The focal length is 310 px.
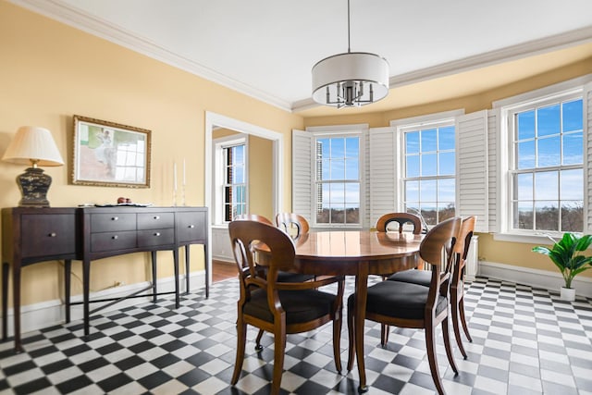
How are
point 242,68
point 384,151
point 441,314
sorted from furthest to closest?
1. point 384,151
2. point 242,68
3. point 441,314

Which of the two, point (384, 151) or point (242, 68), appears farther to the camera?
point (384, 151)

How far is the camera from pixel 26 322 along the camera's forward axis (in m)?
2.58

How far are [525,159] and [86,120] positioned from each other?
524 cm

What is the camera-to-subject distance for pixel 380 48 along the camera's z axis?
3574 mm

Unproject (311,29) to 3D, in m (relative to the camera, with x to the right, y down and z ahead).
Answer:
(0.16, -1.73, 3.17)

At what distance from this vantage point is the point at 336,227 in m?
5.61

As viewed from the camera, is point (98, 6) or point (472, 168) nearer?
point (98, 6)

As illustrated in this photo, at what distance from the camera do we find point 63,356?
7.10ft

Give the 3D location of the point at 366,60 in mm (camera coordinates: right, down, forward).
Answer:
(469, -908, 2053)

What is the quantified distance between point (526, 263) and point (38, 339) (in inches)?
210

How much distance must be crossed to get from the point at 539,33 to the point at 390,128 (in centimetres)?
235

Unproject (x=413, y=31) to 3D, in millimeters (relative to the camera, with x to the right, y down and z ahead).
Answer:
(1216, -1720, 3215)

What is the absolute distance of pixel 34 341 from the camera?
2393mm

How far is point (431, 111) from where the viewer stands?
5.01m

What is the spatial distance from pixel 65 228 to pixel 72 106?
1194 mm

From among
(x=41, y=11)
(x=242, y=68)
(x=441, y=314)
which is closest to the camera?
(x=441, y=314)

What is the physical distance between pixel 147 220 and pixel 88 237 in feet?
1.75

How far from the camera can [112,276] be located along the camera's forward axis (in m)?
3.17

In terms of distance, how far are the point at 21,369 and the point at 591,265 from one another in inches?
203

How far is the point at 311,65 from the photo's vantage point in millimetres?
4023

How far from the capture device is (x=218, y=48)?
3586 mm

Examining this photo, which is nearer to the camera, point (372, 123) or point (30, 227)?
point (30, 227)
